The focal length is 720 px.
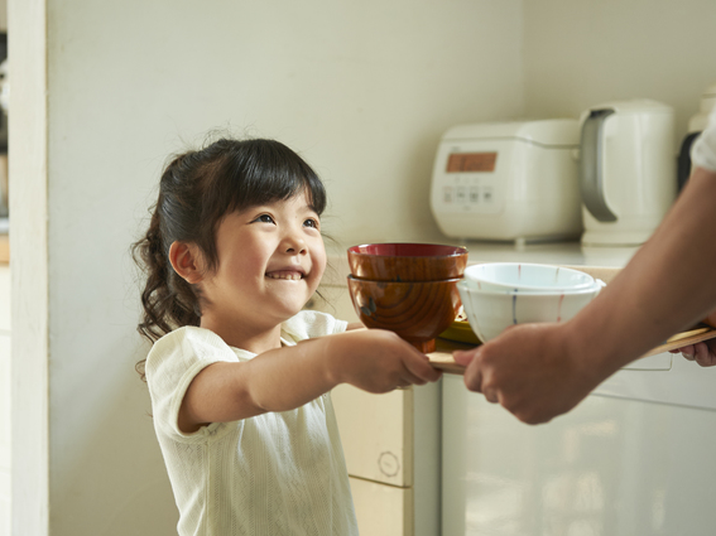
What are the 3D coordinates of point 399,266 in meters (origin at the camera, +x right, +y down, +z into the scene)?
(0.03, 0.00, 0.59)

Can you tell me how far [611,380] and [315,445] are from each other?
0.51 m

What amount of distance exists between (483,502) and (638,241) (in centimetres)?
63

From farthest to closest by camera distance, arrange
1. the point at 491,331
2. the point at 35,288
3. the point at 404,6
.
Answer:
the point at 404,6 → the point at 35,288 → the point at 491,331

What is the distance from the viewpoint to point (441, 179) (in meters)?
1.62

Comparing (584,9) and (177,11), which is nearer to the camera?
(177,11)

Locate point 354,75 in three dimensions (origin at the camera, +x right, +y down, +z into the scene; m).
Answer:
(-0.01, -0.41, 1.53)

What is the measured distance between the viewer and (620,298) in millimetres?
475

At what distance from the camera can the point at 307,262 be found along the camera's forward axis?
2.52 feet

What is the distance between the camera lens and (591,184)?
1.46 metres

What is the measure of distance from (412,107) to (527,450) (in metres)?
0.86

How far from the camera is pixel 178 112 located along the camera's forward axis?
1.22 metres

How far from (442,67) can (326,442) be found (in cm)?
116

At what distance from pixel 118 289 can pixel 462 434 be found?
64 centimetres

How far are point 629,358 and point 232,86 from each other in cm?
100

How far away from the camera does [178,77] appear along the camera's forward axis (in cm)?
122

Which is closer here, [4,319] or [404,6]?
[4,319]

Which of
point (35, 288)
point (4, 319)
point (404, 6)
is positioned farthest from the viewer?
point (404, 6)

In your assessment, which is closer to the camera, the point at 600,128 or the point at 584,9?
the point at 600,128

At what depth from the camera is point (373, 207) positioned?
1.61m

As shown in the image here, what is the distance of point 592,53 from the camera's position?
71.5 inches

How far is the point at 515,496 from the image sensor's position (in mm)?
1200

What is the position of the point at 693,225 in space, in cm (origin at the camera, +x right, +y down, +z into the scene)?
(20, -3, 43)
